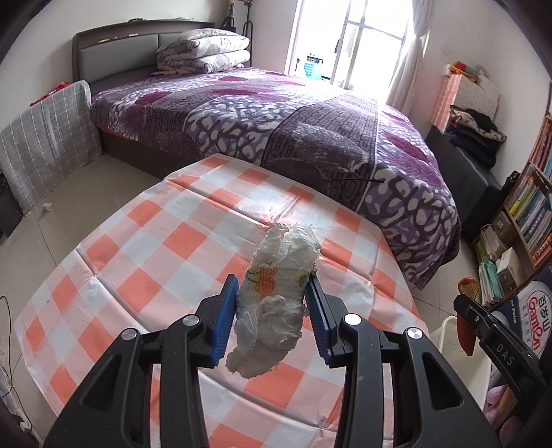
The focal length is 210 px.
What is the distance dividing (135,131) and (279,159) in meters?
0.632

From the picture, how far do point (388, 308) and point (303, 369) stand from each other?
0.173m

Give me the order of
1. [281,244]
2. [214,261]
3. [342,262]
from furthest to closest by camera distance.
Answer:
[342,262] > [214,261] > [281,244]

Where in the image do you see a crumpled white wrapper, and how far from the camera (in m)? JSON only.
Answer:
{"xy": [276, 296], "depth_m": 0.102}

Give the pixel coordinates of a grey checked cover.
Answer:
[45, 138]

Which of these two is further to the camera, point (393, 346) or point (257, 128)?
point (257, 128)

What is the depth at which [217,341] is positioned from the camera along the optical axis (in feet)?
0.235

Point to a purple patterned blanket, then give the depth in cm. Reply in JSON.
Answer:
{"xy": [293, 131], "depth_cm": 49.4}

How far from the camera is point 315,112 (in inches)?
23.88

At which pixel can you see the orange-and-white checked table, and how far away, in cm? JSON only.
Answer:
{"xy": [155, 248], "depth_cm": 31.0}

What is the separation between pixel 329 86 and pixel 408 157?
1220mm

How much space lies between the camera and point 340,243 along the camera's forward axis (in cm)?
37.2

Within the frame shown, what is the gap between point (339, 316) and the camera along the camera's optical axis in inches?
3.21

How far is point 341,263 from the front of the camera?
33.9 cm

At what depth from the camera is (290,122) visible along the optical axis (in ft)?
1.706

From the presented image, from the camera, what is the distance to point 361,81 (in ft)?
6.012

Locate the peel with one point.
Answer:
[466, 293]

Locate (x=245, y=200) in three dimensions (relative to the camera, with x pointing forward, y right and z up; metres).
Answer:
(0.405, -0.051, 0.055)

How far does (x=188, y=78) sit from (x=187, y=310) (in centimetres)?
139.0

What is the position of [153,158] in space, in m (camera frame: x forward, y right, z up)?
(0.739, -0.482, 0.288)

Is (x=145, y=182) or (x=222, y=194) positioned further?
(x=145, y=182)

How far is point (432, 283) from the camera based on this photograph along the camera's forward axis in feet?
2.177
